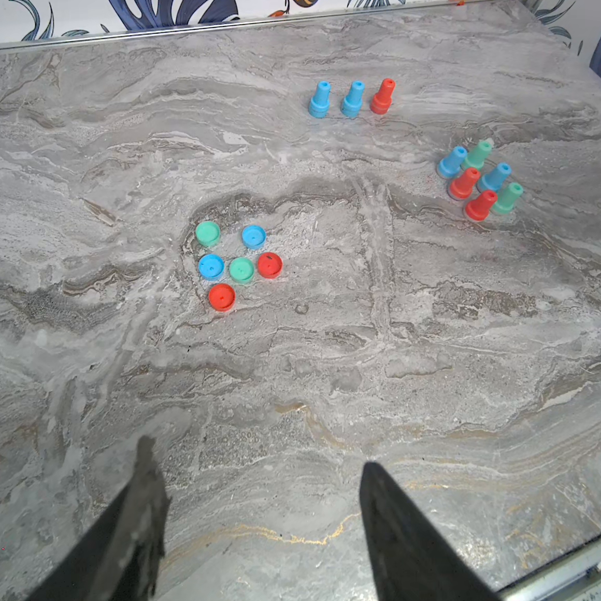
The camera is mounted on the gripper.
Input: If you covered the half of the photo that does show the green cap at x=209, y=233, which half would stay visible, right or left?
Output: right
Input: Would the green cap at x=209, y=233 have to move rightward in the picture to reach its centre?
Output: yes
